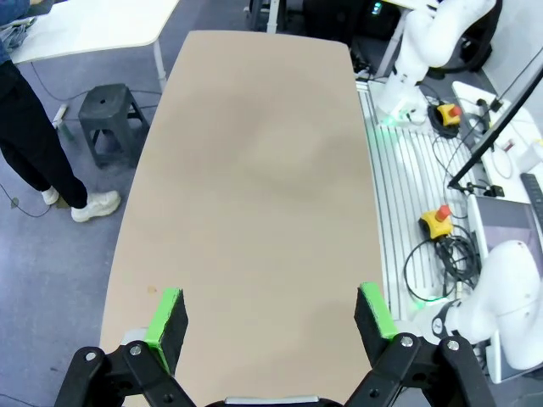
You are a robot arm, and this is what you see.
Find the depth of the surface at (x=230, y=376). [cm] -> approx. 53.4 cm
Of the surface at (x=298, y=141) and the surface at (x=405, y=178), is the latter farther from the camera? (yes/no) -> yes
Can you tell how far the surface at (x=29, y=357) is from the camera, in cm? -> approx. 117.1 cm
